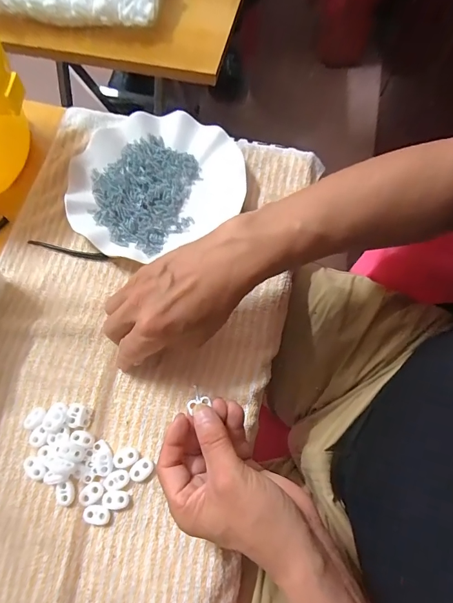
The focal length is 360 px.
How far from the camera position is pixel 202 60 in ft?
1.759

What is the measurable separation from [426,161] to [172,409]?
0.292 m

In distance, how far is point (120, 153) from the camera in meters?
0.431

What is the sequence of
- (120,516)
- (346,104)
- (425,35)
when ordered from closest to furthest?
(120,516) → (425,35) → (346,104)

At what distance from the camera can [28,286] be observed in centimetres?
36.7

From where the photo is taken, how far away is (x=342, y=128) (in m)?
1.440

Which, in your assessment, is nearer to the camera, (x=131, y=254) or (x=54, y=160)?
(x=131, y=254)

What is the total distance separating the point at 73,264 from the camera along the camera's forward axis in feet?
1.255

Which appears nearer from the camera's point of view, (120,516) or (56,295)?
(120,516)

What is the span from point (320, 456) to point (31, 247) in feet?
1.230

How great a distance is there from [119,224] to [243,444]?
9.92 inches

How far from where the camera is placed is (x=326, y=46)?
1.293 m

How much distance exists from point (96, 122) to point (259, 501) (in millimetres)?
452

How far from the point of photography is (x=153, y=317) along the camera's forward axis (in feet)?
0.875

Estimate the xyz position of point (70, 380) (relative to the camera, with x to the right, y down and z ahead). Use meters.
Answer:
(-0.149, 0.077, 0.324)

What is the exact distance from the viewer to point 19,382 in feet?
1.061

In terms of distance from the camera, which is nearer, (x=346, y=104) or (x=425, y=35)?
(x=425, y=35)

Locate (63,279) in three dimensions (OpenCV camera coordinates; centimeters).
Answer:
(-17.1, -1.8, 37.4)

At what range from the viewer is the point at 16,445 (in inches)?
11.65

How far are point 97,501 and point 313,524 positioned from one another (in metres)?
0.177

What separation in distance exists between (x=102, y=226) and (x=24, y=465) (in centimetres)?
24.5

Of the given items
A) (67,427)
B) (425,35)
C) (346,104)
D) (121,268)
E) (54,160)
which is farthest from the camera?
(346,104)

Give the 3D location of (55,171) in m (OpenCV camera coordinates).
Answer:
(-0.198, -0.140, 0.432)
